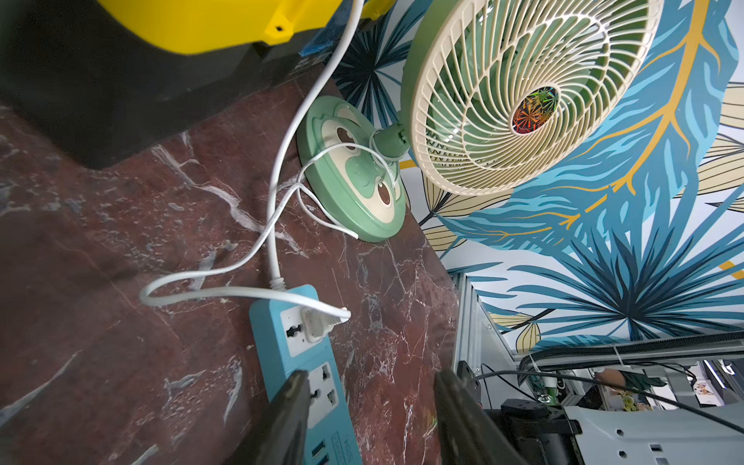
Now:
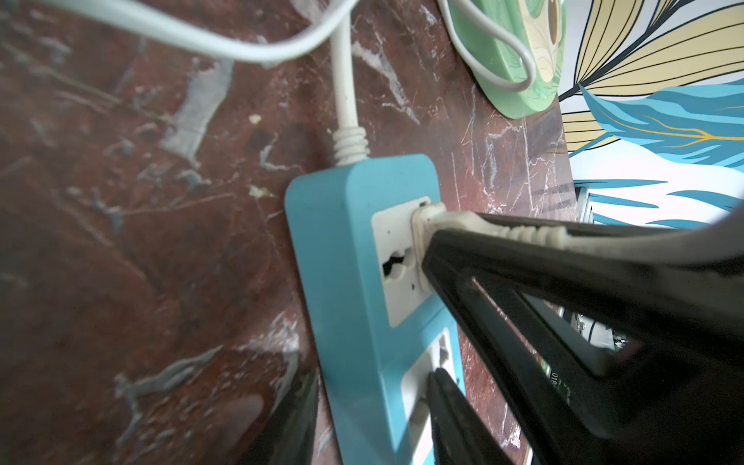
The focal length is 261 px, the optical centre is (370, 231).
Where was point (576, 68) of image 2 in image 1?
[427, 203]
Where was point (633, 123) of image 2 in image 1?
[469, 230]
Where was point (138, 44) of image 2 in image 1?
[185, 254]
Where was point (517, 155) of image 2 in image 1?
[385, 261]
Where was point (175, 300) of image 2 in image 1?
[190, 347]
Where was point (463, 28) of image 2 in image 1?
[329, 209]
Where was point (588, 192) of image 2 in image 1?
[465, 275]
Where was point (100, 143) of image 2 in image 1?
[170, 289]
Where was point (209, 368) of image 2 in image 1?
[201, 379]
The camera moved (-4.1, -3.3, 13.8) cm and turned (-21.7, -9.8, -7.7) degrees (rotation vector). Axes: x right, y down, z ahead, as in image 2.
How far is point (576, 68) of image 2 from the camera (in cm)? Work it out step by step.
Match in image 1: (427, 203)
Lens distortion: small, but non-square pixels can throw off triangulation
Depth ≈ 35.7 cm
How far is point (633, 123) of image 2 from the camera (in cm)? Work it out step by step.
Match in image 1: (469, 230)
Lens distortion: small
Without the rotation = (469, 230) rotated by (21.7, 9.8, 7.7) degrees = (540, 141)
Shift in x = 540 - 633 = -93 px
Pixels from centre = 540 - 370 = 170 px
Depth = (focal length × move right - pixels from centre × move ahead) / shift = (261 × (-4.1) - 170 × 13.8) / (-93) = (-1070.1 - 2346) / (-93) = -3416.1 / (-93) = 36.7 cm
